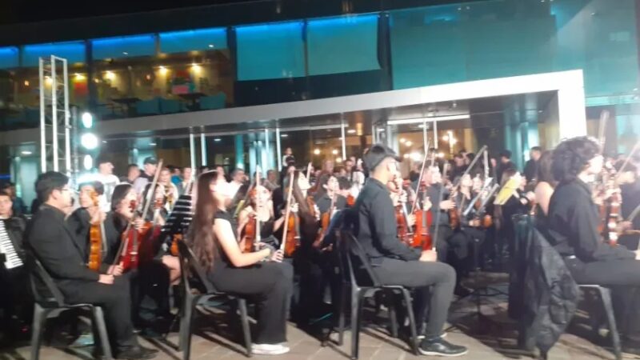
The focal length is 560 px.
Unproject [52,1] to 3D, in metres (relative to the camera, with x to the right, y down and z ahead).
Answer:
(-6.61, -4.42, 13.79)

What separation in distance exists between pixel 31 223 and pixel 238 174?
153 inches

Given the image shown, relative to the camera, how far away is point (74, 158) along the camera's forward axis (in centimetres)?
833

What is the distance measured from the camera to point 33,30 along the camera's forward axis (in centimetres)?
1558

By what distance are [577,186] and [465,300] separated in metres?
2.41

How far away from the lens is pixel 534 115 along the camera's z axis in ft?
38.2

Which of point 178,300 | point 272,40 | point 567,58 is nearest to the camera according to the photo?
point 178,300

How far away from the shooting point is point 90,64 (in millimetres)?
15641

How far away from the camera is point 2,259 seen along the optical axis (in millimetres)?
5062

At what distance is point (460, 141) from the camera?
12.6 m

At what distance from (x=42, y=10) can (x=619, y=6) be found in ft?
44.4

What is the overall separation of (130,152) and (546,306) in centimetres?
1229

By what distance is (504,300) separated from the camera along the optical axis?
19.4 ft

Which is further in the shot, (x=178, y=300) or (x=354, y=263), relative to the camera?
(x=178, y=300)

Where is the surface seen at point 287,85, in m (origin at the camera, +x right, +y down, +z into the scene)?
(-0.80, -2.33, 13.73)

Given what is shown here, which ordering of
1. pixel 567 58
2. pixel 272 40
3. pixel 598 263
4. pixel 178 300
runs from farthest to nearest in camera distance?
1. pixel 272 40
2. pixel 567 58
3. pixel 178 300
4. pixel 598 263

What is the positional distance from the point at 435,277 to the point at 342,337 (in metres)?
1.01

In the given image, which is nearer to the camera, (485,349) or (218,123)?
(485,349)

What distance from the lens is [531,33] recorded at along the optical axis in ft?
37.3

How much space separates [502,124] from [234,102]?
662 centimetres

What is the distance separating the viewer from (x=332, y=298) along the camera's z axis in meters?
5.32

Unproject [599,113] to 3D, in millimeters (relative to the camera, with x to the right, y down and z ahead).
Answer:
(5910, -1412, 11797)

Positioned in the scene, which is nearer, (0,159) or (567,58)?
(567,58)
